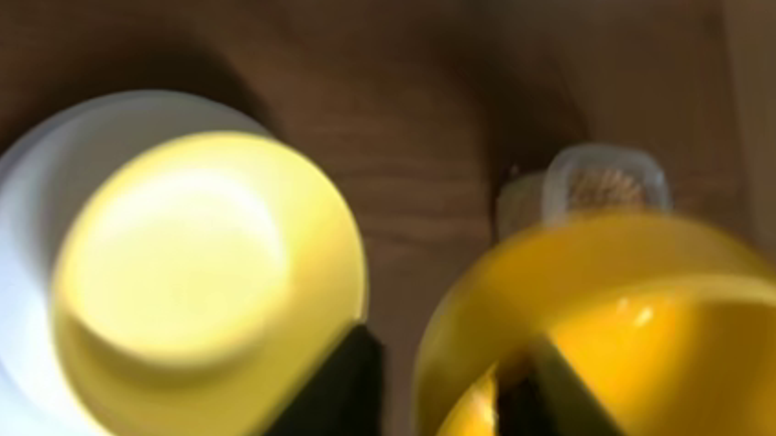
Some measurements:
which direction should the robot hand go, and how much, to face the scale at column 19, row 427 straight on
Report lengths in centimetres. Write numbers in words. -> Left: sixteen centimetres, then down: twelve centimetres.
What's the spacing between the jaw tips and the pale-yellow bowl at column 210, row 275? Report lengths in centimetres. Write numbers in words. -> Nineteen centimetres.
